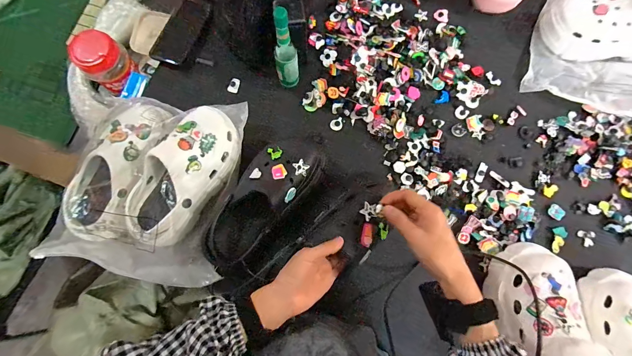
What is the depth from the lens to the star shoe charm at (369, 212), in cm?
44.1
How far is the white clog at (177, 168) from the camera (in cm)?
50.5
